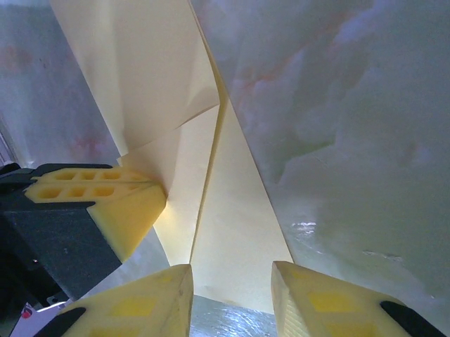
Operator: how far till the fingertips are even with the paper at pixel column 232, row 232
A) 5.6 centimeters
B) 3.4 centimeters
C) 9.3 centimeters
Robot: B) 3.4 centimeters
